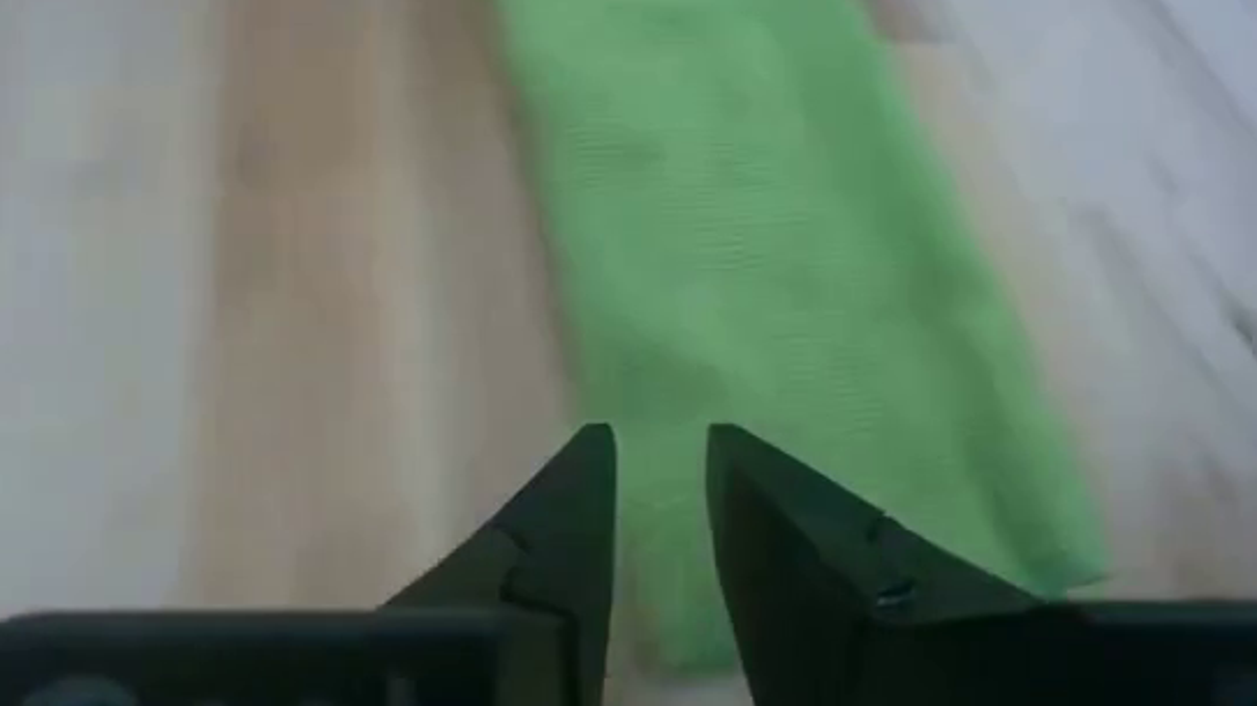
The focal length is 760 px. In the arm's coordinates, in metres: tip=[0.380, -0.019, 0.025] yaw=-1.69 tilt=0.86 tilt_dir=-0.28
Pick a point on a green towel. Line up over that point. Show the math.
Green towel: pixel (788, 309)
Going straight down, the gripper lands at: (609, 509)
Error right in the image ≈ 0.041 m
Error up in the image ≈ 0.047 m
Image right, in the arm's axes = (cos(yaw), sin(yaw)) = (cos(-1.69), sin(-1.69)) = (-0.119, -0.993)
Image up, in the arm's axes = (-sin(yaw), cos(yaw)) = (0.993, -0.119)
Move = error right · image right + error up · image up = 0.041 · (-0.119, -0.993) + 0.047 · (0.993, -0.119) = (0.042, -0.046) m
Target = tip + move = (0.380, -0.019) + (0.042, -0.046) = (0.422, -0.065) m
Length of the move = √(0.042² + (-0.046)²) = 0.062 m
Lined up before moving (within 0.02 m)? 0.062 ≥ 0.02, so no
